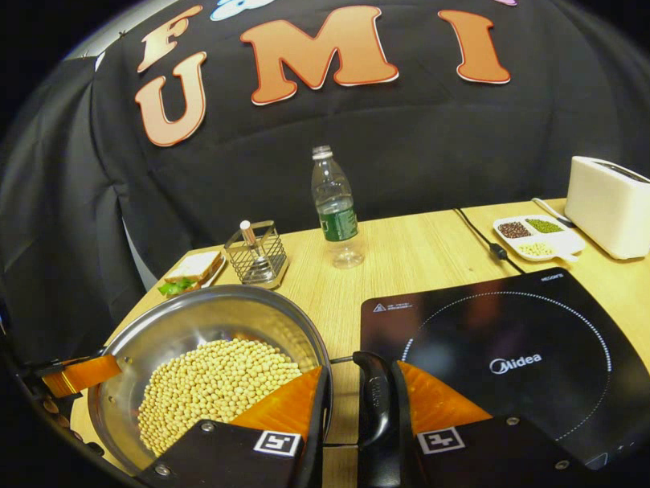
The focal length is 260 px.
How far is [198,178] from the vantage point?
2.210 ft

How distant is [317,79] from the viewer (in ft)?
1.710

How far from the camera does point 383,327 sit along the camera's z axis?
244 millimetres

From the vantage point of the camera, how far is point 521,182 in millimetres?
572

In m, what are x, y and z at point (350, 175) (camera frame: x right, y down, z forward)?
(0.064, -0.204, 0.651)

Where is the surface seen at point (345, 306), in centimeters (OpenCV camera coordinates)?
(2.9, 10.3, 36.3)

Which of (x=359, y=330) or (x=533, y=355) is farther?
(x=359, y=330)

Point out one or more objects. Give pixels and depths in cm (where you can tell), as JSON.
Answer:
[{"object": "pot", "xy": [193, 323], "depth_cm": 27.9}, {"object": "black induction cooktop", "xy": [506, 343], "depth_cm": 17.1}, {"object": "white toaster", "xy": [612, 207]}, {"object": "water bottle", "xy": [336, 215]}, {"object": "black cable", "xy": [478, 235]}]

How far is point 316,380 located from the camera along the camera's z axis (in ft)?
0.396

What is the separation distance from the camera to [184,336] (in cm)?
27.2

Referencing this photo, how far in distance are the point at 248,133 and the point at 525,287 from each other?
708 mm

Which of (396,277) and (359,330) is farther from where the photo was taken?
(396,277)

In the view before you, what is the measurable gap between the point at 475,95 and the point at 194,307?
0.784 meters

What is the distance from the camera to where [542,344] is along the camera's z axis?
150 mm

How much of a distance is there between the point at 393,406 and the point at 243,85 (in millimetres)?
763

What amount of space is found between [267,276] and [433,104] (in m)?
0.600

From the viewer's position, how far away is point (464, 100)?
19.37 inches

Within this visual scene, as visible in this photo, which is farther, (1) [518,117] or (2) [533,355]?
(1) [518,117]
